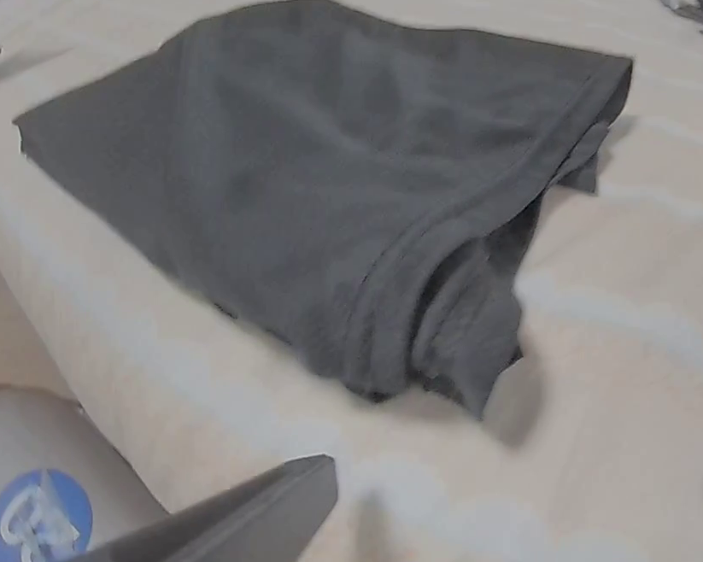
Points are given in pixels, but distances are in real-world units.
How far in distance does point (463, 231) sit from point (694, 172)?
0.142 meters

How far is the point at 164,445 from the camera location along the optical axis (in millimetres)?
143

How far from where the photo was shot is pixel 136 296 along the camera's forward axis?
175 millimetres

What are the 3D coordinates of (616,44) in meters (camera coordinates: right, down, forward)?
(0.198, -0.190, 0.277)

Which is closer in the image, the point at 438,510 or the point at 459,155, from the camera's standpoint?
the point at 438,510

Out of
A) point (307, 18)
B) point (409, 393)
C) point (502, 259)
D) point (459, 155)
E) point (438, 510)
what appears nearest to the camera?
point (438, 510)

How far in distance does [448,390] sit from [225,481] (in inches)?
2.78

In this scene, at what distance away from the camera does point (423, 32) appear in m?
0.250

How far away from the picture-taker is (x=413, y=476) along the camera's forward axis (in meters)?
0.115

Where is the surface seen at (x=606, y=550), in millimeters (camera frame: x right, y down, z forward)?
(57, 70, 89)

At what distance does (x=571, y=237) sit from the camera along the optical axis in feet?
0.508

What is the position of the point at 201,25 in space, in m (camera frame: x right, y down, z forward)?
(-0.119, -0.176, 0.300)

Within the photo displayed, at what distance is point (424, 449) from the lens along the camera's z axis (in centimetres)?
11.8

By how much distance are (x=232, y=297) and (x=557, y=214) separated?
0.127 m

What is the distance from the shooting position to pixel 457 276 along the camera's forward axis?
127 millimetres

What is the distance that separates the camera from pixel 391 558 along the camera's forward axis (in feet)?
0.350

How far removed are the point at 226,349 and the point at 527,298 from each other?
0.101 m

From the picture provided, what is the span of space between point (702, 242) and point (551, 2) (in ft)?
1.127

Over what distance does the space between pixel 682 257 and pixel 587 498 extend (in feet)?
0.338

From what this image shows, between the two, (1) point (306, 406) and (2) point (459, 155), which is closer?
(1) point (306, 406)

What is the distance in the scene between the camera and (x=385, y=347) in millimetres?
123

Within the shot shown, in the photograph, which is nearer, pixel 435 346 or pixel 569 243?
pixel 435 346

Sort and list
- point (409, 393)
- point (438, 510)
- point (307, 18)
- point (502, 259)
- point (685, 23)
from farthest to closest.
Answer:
1. point (685, 23)
2. point (307, 18)
3. point (502, 259)
4. point (409, 393)
5. point (438, 510)
